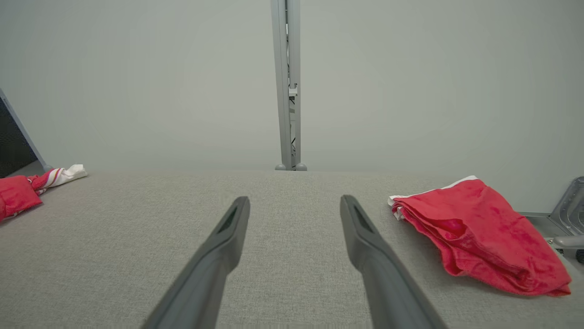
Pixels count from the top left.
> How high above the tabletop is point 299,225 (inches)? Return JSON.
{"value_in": 0.0}
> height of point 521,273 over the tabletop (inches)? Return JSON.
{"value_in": 0.6}
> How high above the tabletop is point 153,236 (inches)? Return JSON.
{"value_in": 0.0}
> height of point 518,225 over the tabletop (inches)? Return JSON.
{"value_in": 1.0}
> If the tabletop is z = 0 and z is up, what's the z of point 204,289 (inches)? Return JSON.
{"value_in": 6.4}
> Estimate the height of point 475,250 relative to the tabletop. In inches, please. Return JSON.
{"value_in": 1.6}
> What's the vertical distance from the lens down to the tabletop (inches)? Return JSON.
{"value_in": 8.6}
